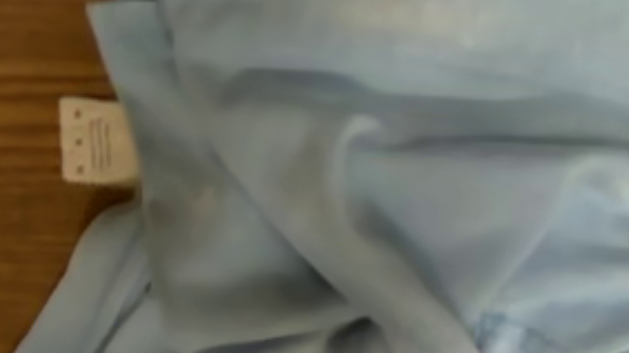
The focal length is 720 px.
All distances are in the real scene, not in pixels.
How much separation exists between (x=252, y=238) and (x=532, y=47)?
0.10m

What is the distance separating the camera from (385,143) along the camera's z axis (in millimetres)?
224

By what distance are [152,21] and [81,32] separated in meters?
0.02

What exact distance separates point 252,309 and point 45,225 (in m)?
0.07

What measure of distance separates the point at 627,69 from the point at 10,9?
182 mm

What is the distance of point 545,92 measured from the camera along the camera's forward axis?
0.22m

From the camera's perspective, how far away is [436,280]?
218 millimetres

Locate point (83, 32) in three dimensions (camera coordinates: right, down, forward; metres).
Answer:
(-0.066, -0.041, 0.227)

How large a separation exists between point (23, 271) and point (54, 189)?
32 millimetres

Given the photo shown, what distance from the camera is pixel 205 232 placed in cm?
22.7

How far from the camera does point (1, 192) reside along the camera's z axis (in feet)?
0.79

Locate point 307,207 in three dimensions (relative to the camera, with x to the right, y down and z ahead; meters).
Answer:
(-0.001, 0.010, 0.222)

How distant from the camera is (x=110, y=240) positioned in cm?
23.7

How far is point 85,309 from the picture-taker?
0.24 meters

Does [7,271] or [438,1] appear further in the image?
[7,271]

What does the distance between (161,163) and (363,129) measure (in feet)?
0.21

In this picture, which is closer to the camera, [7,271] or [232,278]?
[232,278]

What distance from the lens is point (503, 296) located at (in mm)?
226

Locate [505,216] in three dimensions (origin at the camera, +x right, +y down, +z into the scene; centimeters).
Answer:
(5.9, 1.2, 21.8)

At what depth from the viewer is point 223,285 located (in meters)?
0.22
